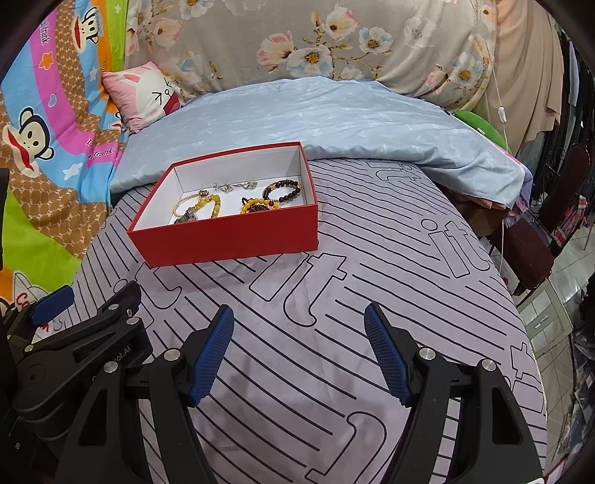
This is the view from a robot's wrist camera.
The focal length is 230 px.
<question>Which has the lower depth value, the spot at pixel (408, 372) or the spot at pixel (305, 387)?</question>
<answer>It looks like the spot at pixel (408, 372) is nearer.</answer>
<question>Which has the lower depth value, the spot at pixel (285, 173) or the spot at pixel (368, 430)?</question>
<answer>It looks like the spot at pixel (368, 430) is nearer.</answer>
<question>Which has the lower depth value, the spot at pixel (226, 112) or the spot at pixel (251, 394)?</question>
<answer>It looks like the spot at pixel (251, 394) is nearer.</answer>
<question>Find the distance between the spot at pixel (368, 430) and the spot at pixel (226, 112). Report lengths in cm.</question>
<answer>approx 83.2 centimeters</answer>
